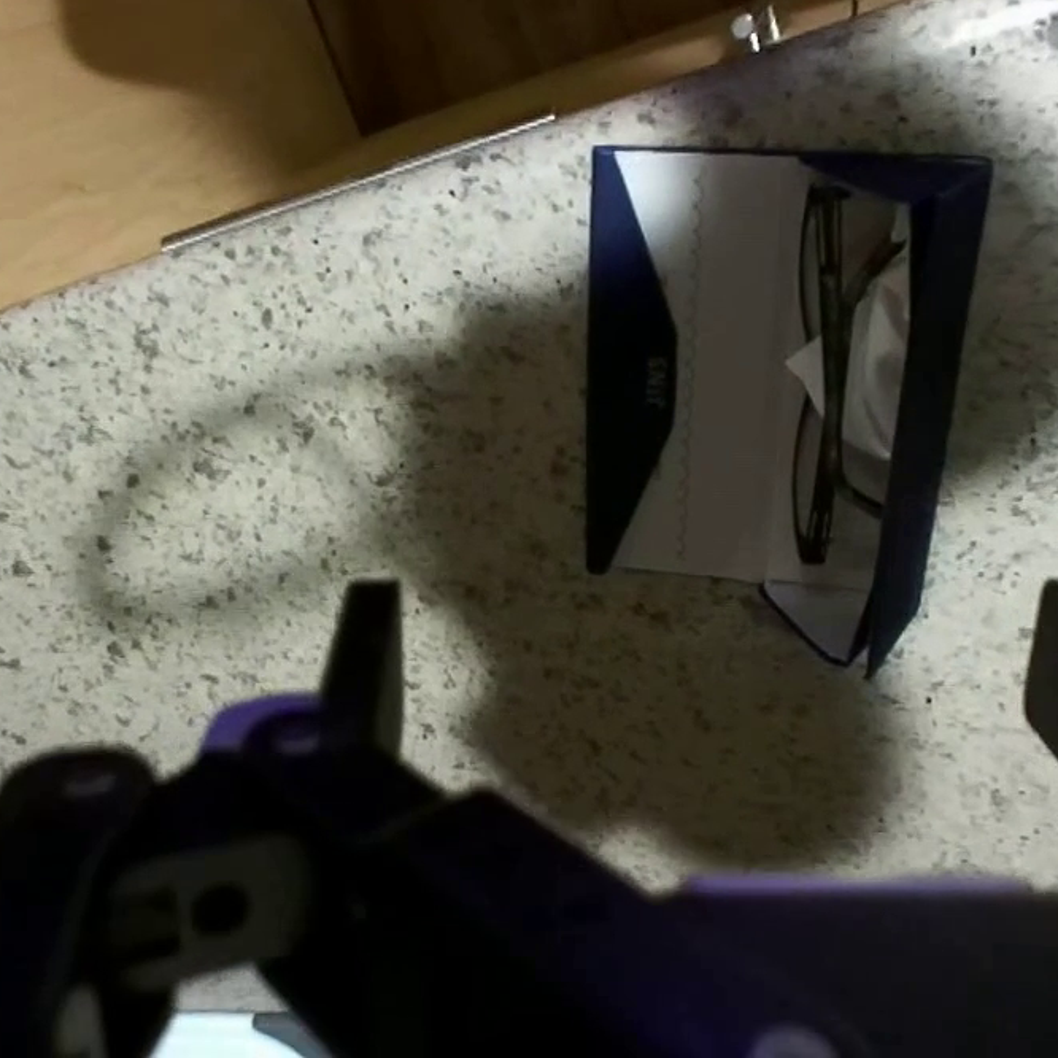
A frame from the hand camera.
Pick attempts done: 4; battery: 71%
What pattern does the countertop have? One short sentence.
The countertop is pale with dark grey speckles.

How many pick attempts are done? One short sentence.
4 pick attempts are done.

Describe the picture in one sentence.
A black and purple gripper is above a speckled countertop where a dark blue JINS case lies open with a pair of glasses inside, next to wooden cabinetry.

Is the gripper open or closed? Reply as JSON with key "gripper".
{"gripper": "open"}

Edge to edge, how wide is the open case at (731, 375), in mm?
128 millimeters

Range to the open case at (731, 375), in mm?
422 millimeters

